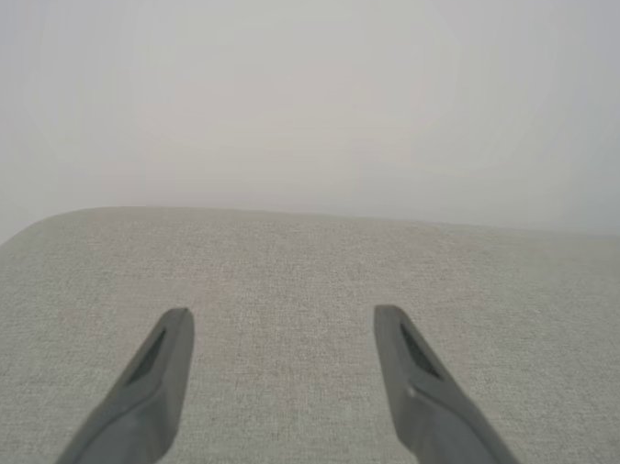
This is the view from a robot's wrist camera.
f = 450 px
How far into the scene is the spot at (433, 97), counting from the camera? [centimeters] 57.0 centimeters
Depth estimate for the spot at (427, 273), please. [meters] 0.353 meters
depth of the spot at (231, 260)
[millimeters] 367 millimeters
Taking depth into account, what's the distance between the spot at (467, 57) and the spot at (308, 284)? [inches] 14.7 inches
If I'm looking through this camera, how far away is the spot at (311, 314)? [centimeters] 31.0 centimeters
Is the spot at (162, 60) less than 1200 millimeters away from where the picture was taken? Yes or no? yes
